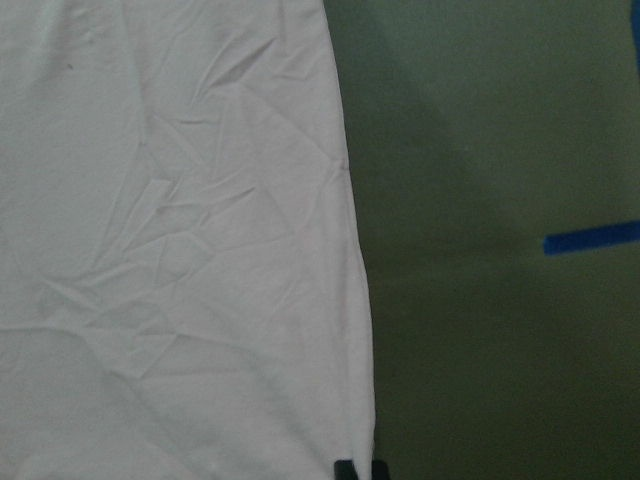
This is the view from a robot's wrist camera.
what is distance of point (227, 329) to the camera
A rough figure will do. 26cm.
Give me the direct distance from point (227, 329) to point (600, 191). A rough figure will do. 20cm.
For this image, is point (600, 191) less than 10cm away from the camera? No.
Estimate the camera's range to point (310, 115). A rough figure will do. 24cm.
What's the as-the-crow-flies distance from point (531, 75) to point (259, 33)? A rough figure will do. 14cm.
